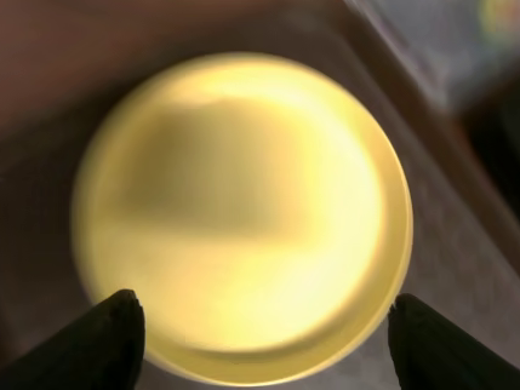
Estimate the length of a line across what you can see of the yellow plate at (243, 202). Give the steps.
Real size ≈ 20.3 cm
Opposite edges: (128, 97), (359, 342)
Size in pixels = √((359 − 128)² + (342 − 97)²) = 337 px
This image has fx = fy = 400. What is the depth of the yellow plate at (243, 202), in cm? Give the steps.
Depth = focal length × real size ÷ size in pixels = 400 × 20.3 ÷ 337 = 24.1 cm
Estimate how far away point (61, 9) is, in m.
0.273
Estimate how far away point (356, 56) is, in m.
0.276
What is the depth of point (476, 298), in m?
0.239
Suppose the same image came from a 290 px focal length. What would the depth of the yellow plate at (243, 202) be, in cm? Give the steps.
Depth = focal length × real size ÷ size in pixels = 290 × 20.3 ÷ 337 = 17.5 cm
